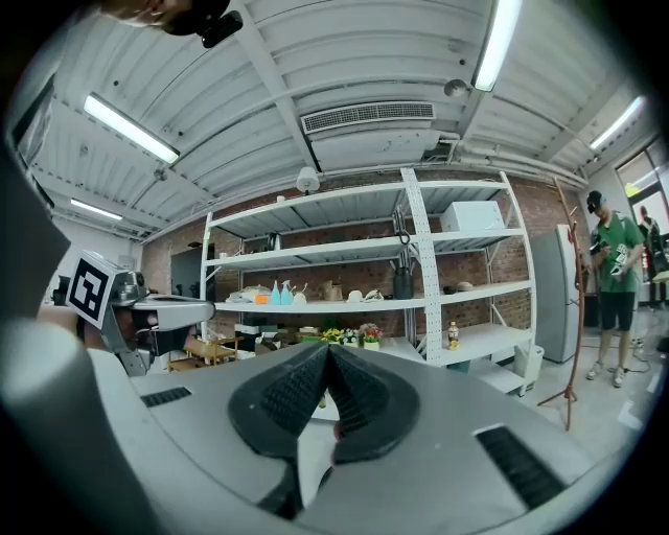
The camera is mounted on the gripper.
Are the camera and pixel (369, 261) less than 3 m apart? Return a boolean.
True
What depth would a depth sensor at the camera report for pixel (338, 196) in metres? Number only.
1.14
Give the range difference of pixel (329, 298) relative to pixel (451, 328). Answer in metres. Number only.
0.44
What's the 3D distance pixel (451, 328) to pixel (246, 304) in metres? Number only.
1.58
Could you estimate how far pixel (320, 159) is from the camera in metres? Number only.
1.56
Estimate the camera's range to pixel (277, 292). Answer in metres. Number only.
1.22
How far does pixel (246, 304) lie from the point of view of this shot in metres? Number only.
1.19
